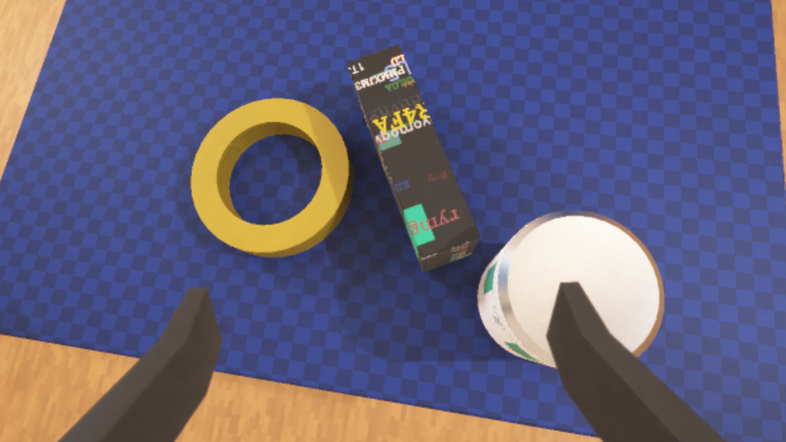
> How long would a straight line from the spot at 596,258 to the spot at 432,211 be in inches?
3.5
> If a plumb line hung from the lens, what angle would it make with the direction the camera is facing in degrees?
13
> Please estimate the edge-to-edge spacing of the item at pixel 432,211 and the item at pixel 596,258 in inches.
0.5
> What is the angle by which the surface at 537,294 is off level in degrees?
0
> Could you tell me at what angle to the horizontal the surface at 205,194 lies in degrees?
0
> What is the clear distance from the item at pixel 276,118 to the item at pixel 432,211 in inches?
0.8
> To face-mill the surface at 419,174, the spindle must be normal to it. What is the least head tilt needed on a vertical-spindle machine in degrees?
0
